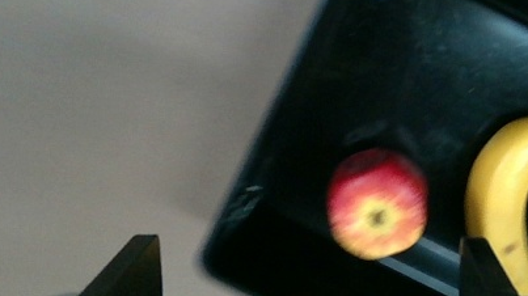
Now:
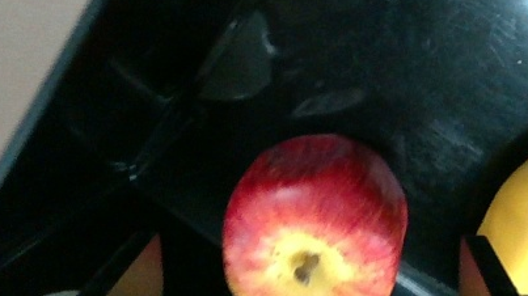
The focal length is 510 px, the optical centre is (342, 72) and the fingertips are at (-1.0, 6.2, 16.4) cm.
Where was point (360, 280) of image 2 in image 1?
[407, 218]
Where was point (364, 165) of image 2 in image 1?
[397, 161]
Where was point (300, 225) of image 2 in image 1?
[370, 195]
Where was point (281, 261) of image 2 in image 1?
[363, 216]
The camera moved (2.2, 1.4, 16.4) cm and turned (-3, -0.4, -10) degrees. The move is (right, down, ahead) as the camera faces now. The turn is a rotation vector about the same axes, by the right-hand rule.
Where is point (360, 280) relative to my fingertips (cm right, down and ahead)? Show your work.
Match in image 1: (407, 218)
Lens distortion: small
With the camera's turn undone = (407, 218) rotated by (3, 0.4, 10) degrees = (386, 199)
Disparity in y = 199 - 280 = -81 px
Pixels from centre = 199 - 72 = 127 px
Depth = (focal length * move down - pixels from centre * move ahead) / disparity = (510 * 1.4 - 127 * 16.4) / (-81) = (714 - 2082.8) / (-81) = -1368.8 / (-81) = 16.9 cm
Right of the camera = (x - centre x) * depth / focal length = (360 - 342) * 16.9 / 510 = 0.6 cm
Down from the camera = (y - centre y) * depth / focal length = (280 - 72) * 16.9 / 510 = 6.9 cm
From the fingertips = (right, down, depth) - fingertips = (0.6, 6.9, 16.9) - (-1.0, 6.2, 16.4) = (1.6, 0.7, 0.5) cm
Between the fingers? yes
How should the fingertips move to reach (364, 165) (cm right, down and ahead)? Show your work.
Match in image 1: (397, 161)
Lens distortion: small
With the camera's turn undone = (397, 161) rotated by (3, 0.4, 10) degrees = (386, 142)
Disparity in y = 142 - 165 = -23 px
Pixels from centre = 142 - 72 = 70 px
Depth = (focal length * move down - pixels from centre * move ahead) / disparity = (510 * 1.4 - 70 * 16.4) / (-23) = (714 - 1148) / (-23) = -434 / (-23) = 18.9 cm
Right of the camera = (x - centre x) * depth / focal length = (364 - 342) * 18.9 / 510 = 0.8 cm
Down from the camera = (y - centre y) * depth / focal length = (165 - 72) * 18.9 / 510 = 3.4 cm
From the fingertips = (right, down, depth) - fingertips = (0.8, 3.4, 18.9) - (-1.0, 6.2, 16.4) = (1.8, -2.8, 2.5) cm
Between the fingers? no
